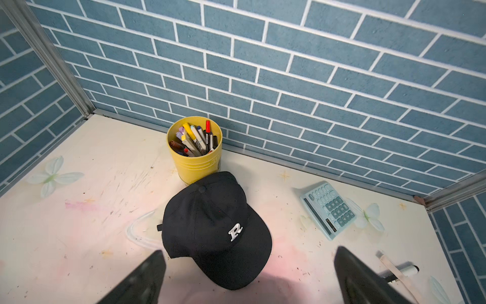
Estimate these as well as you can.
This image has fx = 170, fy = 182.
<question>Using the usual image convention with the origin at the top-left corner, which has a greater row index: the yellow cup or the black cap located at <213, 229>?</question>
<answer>the black cap</answer>
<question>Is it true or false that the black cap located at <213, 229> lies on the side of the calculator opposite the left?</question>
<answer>false</answer>
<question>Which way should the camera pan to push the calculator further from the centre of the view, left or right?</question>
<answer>left</answer>
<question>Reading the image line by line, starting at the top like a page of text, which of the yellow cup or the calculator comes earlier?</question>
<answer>the yellow cup</answer>
